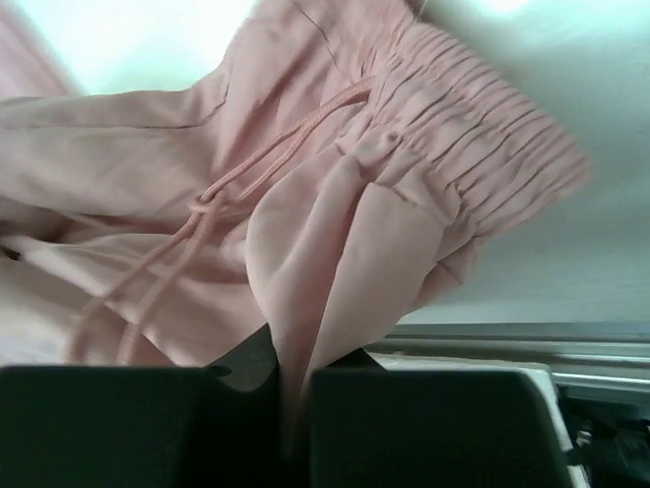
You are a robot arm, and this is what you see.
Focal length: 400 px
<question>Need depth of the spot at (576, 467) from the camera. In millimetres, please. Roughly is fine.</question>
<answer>295</answer>
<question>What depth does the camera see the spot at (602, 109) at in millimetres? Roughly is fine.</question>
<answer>185</answer>
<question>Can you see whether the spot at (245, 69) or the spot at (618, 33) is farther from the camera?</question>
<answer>spot at (245, 69)</answer>
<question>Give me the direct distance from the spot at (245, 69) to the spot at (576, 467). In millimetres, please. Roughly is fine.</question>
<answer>363</answer>
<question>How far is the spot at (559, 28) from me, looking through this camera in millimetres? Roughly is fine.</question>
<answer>180</answer>
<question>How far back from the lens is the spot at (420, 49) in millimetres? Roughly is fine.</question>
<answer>166</answer>
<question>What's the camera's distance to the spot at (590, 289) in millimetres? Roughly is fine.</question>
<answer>231</answer>
